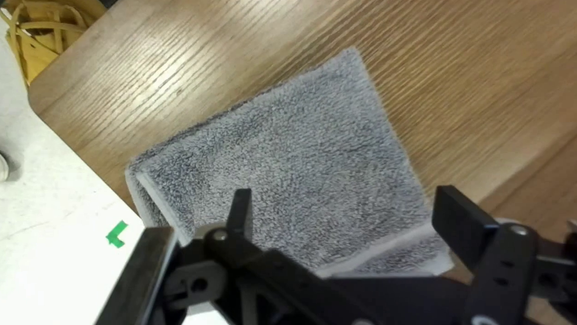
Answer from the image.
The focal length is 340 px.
I'd like the distance from the camera to point (361, 60). Answer in centimeters.
Answer: 25.0
What distance separates point (339, 77) from the camera, in centimeters?
Answer: 24.9
Which one is closer up, point (181, 286) or point (417, 69)?
Answer: point (181, 286)
Tell me the distance from the viewpoint to point (550, 191). Answer in centimeters.
Answer: 28.1
Now determine: point (63, 168) or point (301, 151), which is farther from the camera?
Answer: point (63, 168)
How far is it from point (181, 286) over to point (339, 77), in centimeters?
Answer: 19.1
